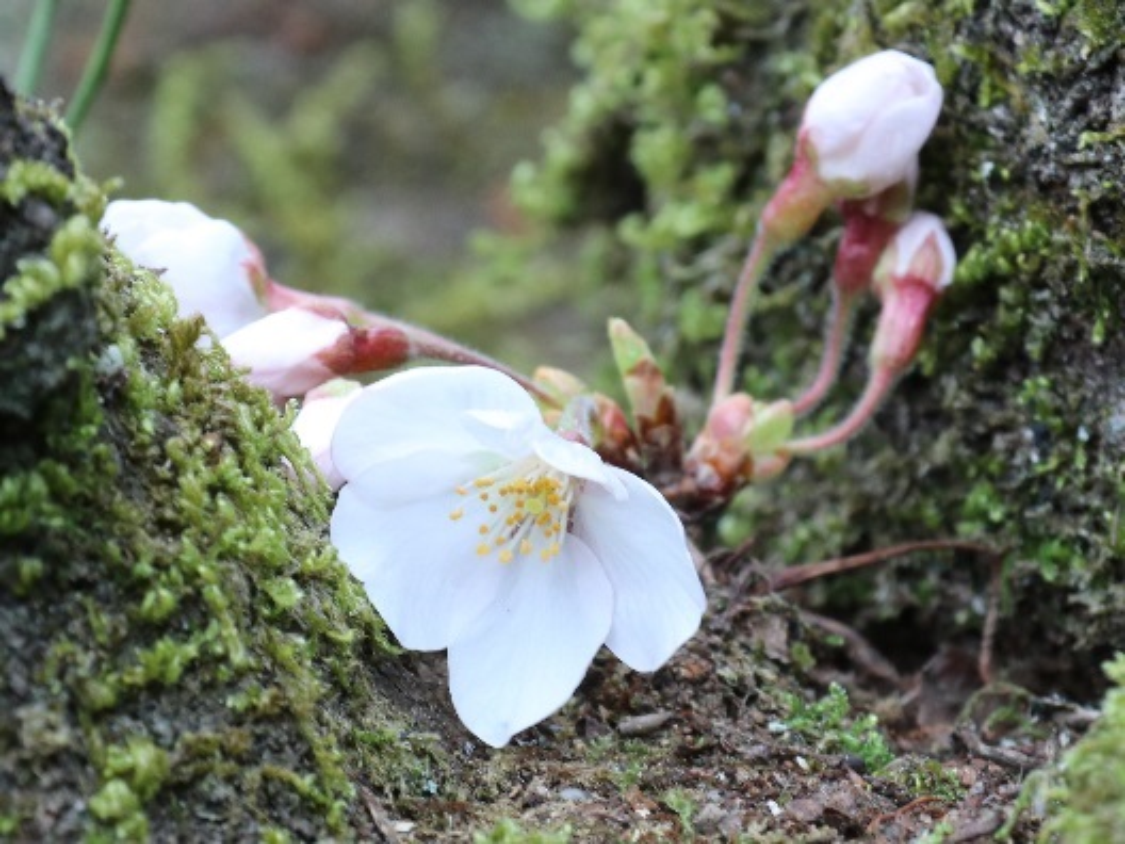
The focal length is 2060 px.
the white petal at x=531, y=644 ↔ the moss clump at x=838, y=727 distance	0.029 metres
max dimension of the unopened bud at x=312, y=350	0.016 metres
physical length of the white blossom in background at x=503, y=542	0.032 metres
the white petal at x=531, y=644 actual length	0.017 metres
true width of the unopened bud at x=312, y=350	0.007 metres
